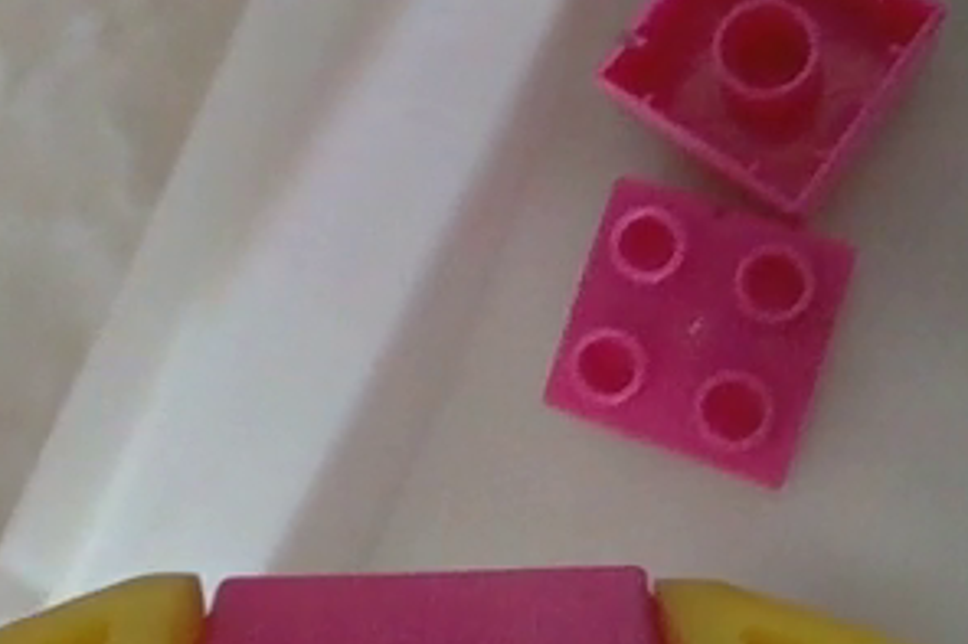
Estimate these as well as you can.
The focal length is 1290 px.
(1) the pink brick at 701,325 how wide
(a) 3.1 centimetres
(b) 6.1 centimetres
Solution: a
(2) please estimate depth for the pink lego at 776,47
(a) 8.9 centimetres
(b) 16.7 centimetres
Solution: b
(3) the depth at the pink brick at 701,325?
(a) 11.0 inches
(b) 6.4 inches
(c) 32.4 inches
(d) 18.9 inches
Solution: b
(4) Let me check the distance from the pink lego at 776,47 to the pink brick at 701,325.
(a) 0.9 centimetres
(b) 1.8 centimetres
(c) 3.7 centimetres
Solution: c
